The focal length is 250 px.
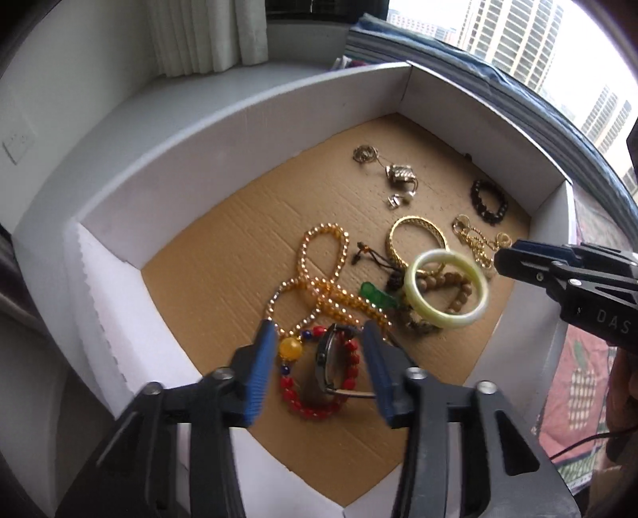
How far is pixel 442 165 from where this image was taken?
28.5 cm

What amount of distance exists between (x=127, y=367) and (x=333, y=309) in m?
0.15

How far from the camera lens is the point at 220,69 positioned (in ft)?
1.43

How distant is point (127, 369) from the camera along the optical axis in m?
0.08

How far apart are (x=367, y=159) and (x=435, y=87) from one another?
175mm

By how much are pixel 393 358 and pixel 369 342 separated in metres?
0.02

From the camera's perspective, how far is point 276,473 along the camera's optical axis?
0.12m

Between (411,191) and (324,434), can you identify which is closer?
(324,434)

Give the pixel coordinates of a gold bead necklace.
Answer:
[319, 274]

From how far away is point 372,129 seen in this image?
30.5 cm

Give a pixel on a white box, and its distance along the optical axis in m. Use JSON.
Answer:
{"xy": [247, 119], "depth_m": 0.179}

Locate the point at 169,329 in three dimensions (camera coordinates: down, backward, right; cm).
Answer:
(5.5, -17.6, -12.4)

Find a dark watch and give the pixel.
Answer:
(328, 360)

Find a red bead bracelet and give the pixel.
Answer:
[314,403]

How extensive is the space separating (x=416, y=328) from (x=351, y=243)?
9.4cm

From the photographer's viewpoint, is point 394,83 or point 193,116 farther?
point 193,116

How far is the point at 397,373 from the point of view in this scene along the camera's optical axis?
0.08 metres

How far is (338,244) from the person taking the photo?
218mm

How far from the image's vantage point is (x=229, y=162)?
0.664 feet

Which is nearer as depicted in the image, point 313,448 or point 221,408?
point 221,408

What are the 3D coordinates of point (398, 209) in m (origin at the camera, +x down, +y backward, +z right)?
(-0.057, -0.242, 0.085)
